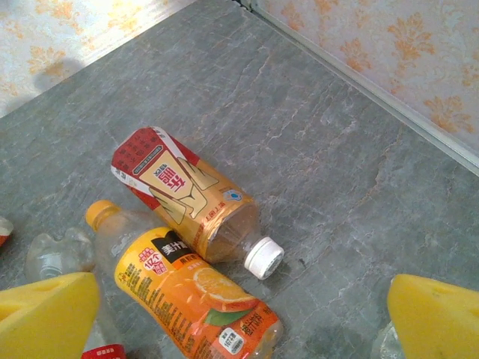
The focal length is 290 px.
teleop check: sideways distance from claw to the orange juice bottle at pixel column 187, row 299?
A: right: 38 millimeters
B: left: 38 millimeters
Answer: B
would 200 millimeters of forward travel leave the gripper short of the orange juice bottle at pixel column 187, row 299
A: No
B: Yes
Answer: A
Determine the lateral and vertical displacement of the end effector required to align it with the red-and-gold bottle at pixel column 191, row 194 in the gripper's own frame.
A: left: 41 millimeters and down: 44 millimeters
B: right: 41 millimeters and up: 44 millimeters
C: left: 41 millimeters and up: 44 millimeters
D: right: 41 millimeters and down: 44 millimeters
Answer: A
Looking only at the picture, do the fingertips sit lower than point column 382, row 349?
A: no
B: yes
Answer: A
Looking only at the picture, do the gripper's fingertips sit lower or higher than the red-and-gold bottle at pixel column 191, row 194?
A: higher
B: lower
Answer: B
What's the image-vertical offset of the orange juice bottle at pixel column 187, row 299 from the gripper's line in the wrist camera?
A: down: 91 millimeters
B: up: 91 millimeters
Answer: A
